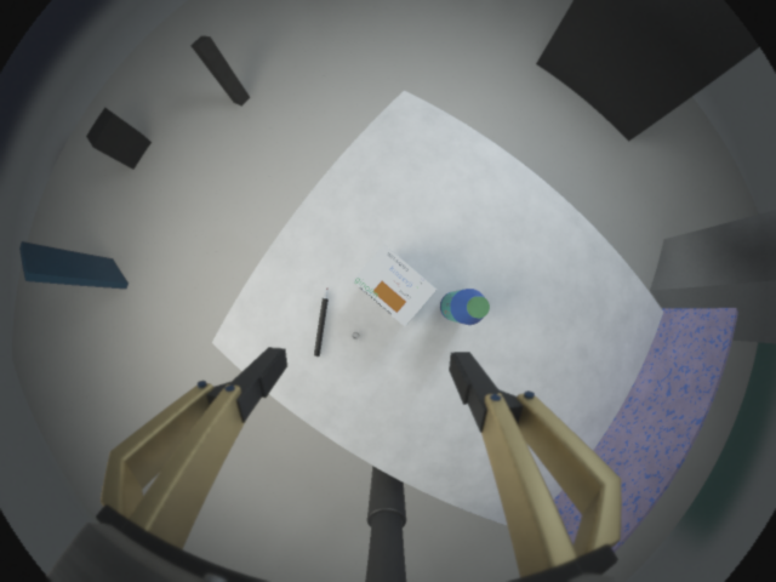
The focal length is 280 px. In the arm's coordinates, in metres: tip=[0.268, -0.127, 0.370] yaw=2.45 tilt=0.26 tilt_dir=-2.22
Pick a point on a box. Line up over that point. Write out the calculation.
Box: at (394, 285)
Spot straight below the gripper: (382, 320)
Offset right in the picture ≈ 0.019 m
Offset up in the picture ≈ 0.059 m
Picture right, in the arm's axes = (cos(yaw), sin(yaw)) = (cos(2.45), sin(2.45)) = (-0.770, 0.638)
Picture up, in the arm's axes = (-sin(yaw), cos(yaw)) = (-0.638, -0.770)
Move = offset right * picture right + offset up * picture up = 0.019 * (-0.770, 0.638) + 0.059 * (-0.638, -0.770) = (-0.052, -0.033) m
Target = tip + move = (0.268, -0.127) + (-0.052, -0.033) = (0.216, -0.160) m
Length of the move = sqrt((-0.052)^2 + (-0.033)^2) = 0.062 m
Lined up before moving (within 0.02 m)? 0.062 >= 0.02, so no
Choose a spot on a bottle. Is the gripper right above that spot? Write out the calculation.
Bottle: at (464, 306)
Spot straight below the gripper: (382, 320)
Offset right in the picture ≈ 0.119 m
Offset up in the picture ≈ 0.029 m
Picture right, in the arm's axes = (cos(yaw), sin(yaw)) = (cos(2.45), sin(2.45)) = (-0.770, 0.638)
Picture up, in the arm's axes = (-sin(yaw), cos(yaw)) = (-0.638, -0.770)
Move = offset right * picture right + offset up * picture up = 0.119 * (-0.770, 0.638) + 0.029 * (-0.638, -0.770) = (-0.110, 0.054) m
Target = tip + move = (0.268, -0.127) + (-0.110, 0.054) = (0.158, -0.073) m
Length of the move = sqrt((-0.110)^2 + 0.054^2) = 0.123 m
Lined up (within 0.02 m)? 0.123 >= 0.02, so no
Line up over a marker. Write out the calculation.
Marker: at (321, 324)
Spot straight below the gripper: (382, 320)
Offset right in the picture ≈ -0.113 m
Offset up in the picture ≈ -0.009 m
Picture right, in the arm's axes = (cos(yaw), sin(yaw)) = (cos(2.45), sin(2.45)) = (-0.770, 0.638)
Picture up, in the arm's axes = (-sin(yaw), cos(yaw)) = (-0.638, -0.770)
Move = offset right * picture right + offset up * picture up = -0.113 * (-0.770, 0.638) + (-0.009) * (-0.638, -0.770) = (0.093, -0.065) m
Target = tip + move = (0.268, -0.127) + (0.093, -0.065) = (0.361, -0.192) m
Length of the move = sqrt(0.093^2 + (-0.065)^2) = 0.113 m
Lined up before moving (within 0.02 m)? 0.113 >= 0.02, so no
